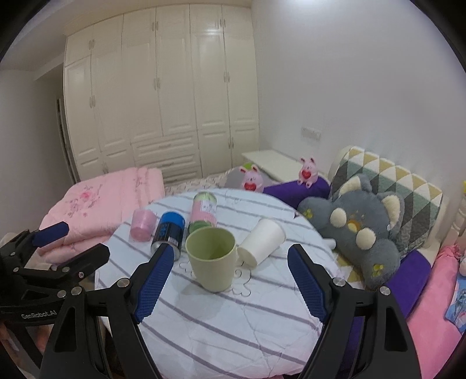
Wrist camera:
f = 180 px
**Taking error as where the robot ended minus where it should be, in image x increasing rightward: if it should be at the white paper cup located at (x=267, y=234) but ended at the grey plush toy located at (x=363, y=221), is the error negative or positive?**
positive

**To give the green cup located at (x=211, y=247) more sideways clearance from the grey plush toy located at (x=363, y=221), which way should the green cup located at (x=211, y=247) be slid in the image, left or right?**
left

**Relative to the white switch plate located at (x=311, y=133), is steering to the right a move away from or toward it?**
toward

